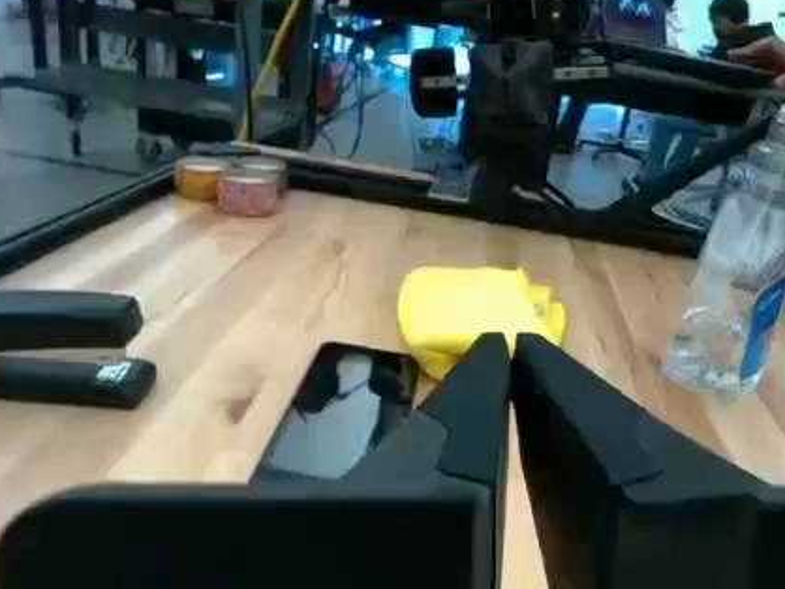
Listing them right to left as the camera sees them, which should I name first, the phone at pixel column 350, row 407 or the blue label at pixel column 767, row 308?
a) the blue label
b) the phone
a
Moving a pointer rightward across the image, is the phone at pixel column 350, row 407 reached after the blue label at pixel column 767, row 308?
a) yes
b) no
b
